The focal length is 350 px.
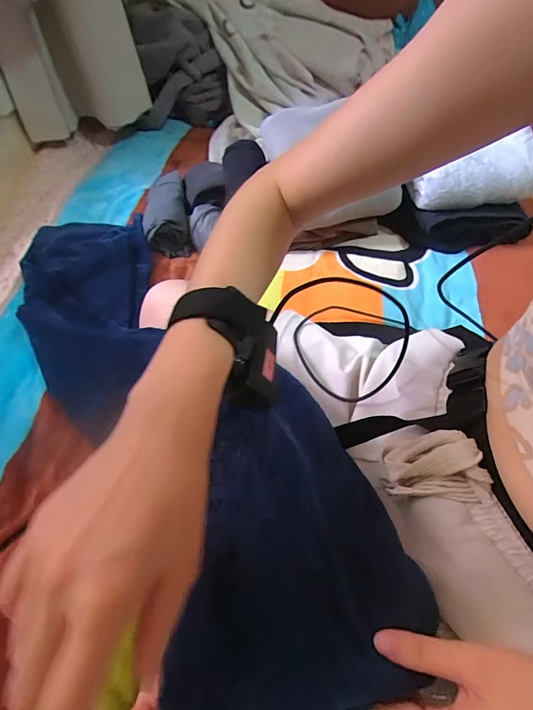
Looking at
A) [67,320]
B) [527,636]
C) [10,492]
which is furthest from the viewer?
[67,320]

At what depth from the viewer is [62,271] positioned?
64.0 cm

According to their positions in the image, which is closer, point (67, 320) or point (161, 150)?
point (67, 320)

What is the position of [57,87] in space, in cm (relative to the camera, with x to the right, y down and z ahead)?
(-48.9, -62.7, 82.6)

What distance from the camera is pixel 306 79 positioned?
0.97m

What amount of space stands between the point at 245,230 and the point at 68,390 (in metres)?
0.39

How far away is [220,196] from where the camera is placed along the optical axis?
752 millimetres

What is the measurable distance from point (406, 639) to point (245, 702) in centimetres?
10.5

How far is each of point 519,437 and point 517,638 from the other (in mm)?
153

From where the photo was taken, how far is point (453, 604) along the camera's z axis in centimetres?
28.7

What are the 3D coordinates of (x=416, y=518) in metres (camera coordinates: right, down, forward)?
(0.142, 0.154, 0.333)

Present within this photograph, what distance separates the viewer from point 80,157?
93.2 cm

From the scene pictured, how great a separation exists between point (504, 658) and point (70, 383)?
54.0 centimetres

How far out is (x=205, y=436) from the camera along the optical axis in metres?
0.20

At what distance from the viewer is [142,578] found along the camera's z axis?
0.15 meters

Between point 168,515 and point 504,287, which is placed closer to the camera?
point 168,515

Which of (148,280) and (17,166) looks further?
(17,166)

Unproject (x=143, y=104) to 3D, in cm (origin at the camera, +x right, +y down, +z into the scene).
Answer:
(-33.0, -67.3, 94.7)

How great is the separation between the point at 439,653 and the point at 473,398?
205mm

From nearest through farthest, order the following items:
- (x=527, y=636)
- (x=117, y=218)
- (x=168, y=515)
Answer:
1. (x=168, y=515)
2. (x=527, y=636)
3. (x=117, y=218)

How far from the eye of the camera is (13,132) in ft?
2.57

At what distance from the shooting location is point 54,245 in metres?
0.69

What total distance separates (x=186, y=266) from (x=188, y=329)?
1.801 feet
